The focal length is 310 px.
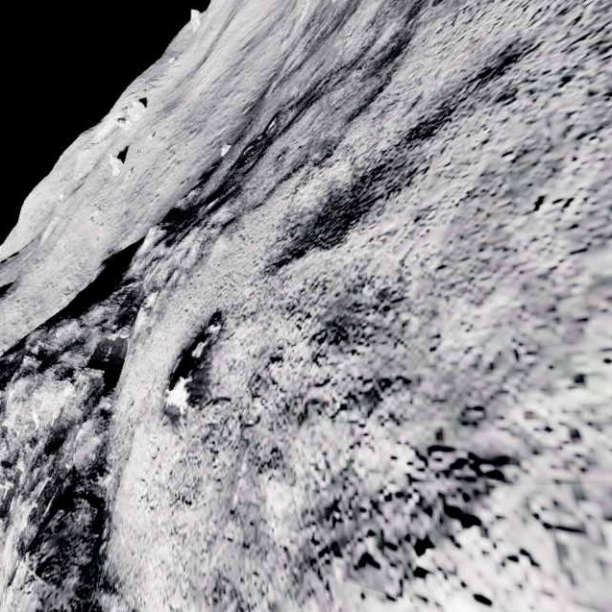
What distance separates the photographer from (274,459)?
1.54 metres

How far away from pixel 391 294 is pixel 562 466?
2.72 feet

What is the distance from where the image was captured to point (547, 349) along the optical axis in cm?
91

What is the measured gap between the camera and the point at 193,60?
58777 mm

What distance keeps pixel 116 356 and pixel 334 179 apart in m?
3.96

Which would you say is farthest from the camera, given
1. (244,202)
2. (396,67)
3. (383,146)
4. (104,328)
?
(104,328)

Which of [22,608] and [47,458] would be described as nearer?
[22,608]

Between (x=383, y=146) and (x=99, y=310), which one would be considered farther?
(x=99, y=310)

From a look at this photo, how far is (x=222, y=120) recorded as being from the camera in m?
32.6

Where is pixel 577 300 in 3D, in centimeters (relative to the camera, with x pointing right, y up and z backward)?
(80, 2, -91)

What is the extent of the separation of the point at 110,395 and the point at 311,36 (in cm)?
714

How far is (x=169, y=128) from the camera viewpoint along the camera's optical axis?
1828 inches

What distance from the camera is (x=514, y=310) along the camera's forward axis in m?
1.01

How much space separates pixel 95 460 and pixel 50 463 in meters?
1.22

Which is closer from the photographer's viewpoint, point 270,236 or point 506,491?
point 506,491

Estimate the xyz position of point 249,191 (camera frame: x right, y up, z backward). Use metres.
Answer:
(-0.69, 1.39, -3.74)

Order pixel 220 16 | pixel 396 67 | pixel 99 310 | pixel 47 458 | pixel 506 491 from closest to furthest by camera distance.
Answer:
1. pixel 506 491
2. pixel 396 67
3. pixel 47 458
4. pixel 99 310
5. pixel 220 16

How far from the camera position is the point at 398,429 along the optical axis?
3.67 feet

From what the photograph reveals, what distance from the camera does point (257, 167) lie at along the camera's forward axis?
164 inches

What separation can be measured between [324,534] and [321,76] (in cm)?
501

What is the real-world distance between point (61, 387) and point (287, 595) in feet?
16.0

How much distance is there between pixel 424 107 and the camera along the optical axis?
6.45 ft

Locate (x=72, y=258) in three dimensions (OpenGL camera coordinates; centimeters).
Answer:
(-3868, 778, -5089)
